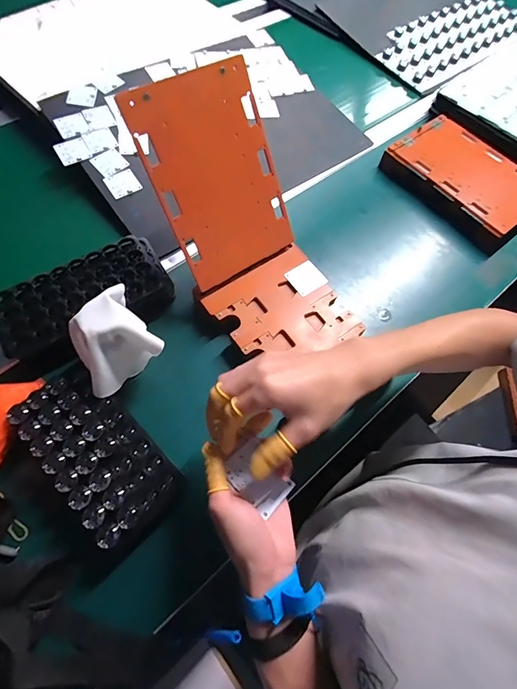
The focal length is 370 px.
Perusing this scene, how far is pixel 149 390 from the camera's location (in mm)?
482

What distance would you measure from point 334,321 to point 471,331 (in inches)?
6.45

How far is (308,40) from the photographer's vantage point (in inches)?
35.20

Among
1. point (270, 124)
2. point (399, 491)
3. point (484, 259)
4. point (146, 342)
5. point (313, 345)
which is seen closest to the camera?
point (399, 491)

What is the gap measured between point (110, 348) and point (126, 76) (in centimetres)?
55.0

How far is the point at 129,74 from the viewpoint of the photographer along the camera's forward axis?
65.1 cm

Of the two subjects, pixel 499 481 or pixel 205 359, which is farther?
pixel 205 359

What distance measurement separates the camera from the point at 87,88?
622 mm

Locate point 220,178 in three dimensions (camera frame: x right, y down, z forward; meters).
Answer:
(-0.047, -0.204, 0.446)

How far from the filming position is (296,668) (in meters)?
0.322

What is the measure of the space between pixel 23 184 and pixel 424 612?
29.88 inches

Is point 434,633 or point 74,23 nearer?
point 434,633

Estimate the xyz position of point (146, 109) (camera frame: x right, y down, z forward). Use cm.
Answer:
(-11.8, -24.9, 38.2)

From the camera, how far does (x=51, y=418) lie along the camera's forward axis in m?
0.407

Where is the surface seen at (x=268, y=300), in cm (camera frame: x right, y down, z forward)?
(1.3, -6.2, 50.8)

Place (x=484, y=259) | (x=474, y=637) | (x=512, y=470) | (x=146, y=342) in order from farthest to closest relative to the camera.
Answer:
(x=484, y=259)
(x=146, y=342)
(x=512, y=470)
(x=474, y=637)

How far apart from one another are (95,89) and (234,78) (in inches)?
14.02

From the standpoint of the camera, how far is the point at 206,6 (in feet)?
2.490

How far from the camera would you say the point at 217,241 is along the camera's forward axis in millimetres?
473

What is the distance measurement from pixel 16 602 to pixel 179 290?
38.5cm

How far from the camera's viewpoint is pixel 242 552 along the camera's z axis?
0.313m

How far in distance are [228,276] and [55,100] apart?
0.458m

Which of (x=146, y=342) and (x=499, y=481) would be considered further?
(x=146, y=342)
